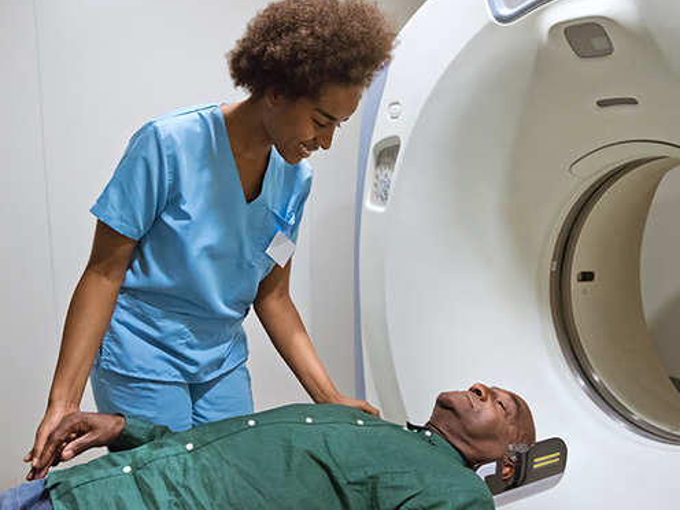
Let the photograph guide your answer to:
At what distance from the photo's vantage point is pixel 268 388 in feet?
6.73

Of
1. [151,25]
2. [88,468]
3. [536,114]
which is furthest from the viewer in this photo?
[151,25]

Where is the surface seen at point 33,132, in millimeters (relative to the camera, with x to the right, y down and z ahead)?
(-812, -327, 1672)

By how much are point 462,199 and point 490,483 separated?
509mm

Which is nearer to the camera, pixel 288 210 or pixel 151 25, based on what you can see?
pixel 288 210

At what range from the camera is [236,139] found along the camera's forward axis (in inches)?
41.8

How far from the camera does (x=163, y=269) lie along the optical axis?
3.47ft

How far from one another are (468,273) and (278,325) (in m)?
0.39

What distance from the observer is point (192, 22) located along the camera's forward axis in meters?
1.76

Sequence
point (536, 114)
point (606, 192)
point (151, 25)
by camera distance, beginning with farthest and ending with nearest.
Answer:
point (151, 25) → point (606, 192) → point (536, 114)

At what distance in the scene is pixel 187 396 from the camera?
1112 mm

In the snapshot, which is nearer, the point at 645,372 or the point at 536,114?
the point at 536,114

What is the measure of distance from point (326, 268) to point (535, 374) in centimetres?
96

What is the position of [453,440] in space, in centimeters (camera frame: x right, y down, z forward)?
(20, 33, 110)

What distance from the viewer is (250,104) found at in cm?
105

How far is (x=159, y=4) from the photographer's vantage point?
172 cm

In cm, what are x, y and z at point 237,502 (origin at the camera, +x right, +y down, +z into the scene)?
(-14, 34, 85)

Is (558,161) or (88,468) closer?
(88,468)

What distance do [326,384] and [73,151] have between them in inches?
39.7

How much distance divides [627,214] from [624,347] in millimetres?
323

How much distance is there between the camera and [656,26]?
81 cm

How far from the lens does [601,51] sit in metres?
0.91

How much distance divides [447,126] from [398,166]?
127 mm
